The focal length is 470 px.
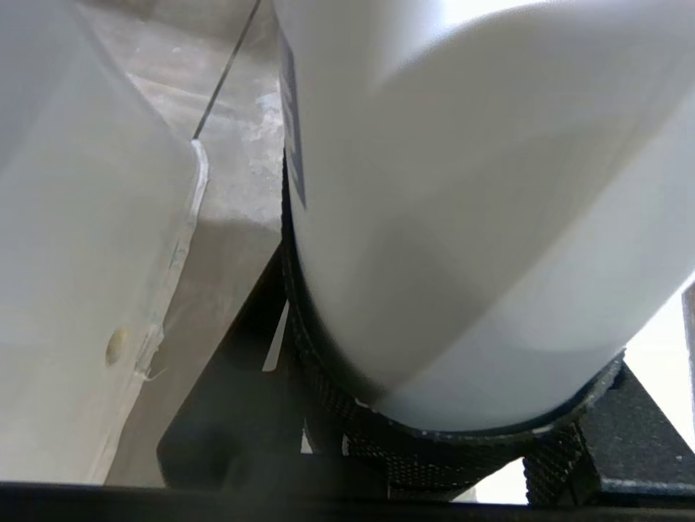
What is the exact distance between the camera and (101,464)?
0.721ft

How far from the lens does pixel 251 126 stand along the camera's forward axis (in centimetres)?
32.2

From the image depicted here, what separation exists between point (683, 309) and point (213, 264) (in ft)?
1.002

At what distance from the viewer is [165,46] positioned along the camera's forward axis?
1.099 feet

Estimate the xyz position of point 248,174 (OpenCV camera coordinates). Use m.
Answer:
(-0.064, -0.056, 0.306)

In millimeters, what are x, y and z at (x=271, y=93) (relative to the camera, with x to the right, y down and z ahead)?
(-55, -120, 337)

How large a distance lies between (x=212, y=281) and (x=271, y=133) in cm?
11.4

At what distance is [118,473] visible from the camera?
222mm

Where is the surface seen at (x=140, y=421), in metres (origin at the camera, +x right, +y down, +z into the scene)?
(-0.102, 0.079, 0.233)

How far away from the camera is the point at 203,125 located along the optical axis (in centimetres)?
31.4

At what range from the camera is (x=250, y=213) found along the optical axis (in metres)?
0.295

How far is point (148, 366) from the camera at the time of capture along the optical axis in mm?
243

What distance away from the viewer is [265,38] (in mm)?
356

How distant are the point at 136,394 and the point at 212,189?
0.129 m

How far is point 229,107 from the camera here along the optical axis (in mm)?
324

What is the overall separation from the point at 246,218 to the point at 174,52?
0.463 ft
